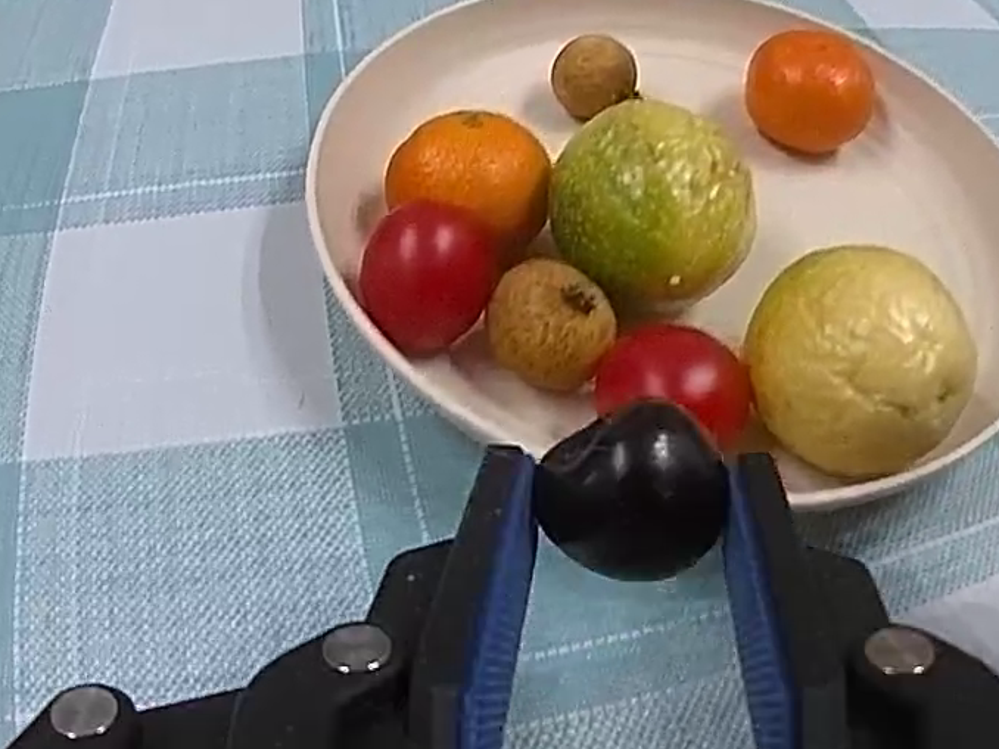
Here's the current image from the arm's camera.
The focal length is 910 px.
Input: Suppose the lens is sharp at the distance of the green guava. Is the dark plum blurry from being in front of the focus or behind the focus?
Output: In front of the focus
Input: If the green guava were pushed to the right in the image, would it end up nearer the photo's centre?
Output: No
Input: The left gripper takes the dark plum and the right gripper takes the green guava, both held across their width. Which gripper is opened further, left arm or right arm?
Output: Right arm
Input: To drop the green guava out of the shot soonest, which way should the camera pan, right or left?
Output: Left
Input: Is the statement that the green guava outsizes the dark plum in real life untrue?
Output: No
